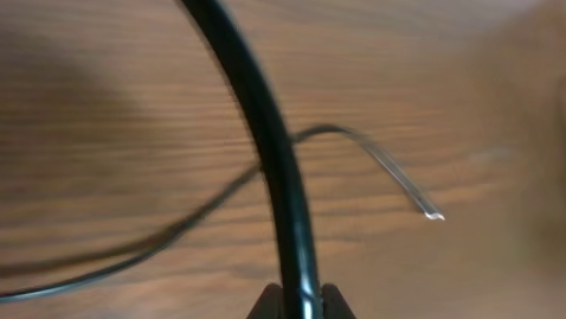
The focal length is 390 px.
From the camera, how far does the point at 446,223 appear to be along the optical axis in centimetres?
36.3

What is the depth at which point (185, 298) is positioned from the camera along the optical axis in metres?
0.219

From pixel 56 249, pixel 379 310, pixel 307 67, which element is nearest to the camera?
pixel 56 249

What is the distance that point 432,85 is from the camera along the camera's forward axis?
42.0cm

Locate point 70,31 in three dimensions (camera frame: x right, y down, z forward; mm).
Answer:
(-123, -74, 231)

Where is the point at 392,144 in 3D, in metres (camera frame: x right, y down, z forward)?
(0.102, -0.014, 0.354)

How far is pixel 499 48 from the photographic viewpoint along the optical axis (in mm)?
541

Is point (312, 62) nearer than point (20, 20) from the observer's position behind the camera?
No

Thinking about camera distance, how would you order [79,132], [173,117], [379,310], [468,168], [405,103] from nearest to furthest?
[79,132], [173,117], [379,310], [405,103], [468,168]

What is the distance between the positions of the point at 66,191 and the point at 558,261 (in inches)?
21.08

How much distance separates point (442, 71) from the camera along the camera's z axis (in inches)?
17.28

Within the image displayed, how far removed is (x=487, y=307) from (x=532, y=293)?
92 millimetres

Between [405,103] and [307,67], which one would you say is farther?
[405,103]

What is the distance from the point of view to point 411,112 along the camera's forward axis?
1.261ft

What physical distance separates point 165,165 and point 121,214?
1.50 inches

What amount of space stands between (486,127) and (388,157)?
191 mm

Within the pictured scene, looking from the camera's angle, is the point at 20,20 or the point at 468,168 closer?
the point at 20,20

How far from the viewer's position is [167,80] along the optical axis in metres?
0.254

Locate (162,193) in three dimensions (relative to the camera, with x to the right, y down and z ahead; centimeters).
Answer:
(-7.1, 2.0, 23.1)

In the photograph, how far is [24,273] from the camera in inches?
7.29

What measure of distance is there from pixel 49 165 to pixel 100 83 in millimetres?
56

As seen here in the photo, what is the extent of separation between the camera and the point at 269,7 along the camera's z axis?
1.054 ft

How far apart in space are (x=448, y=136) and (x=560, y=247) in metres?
0.235
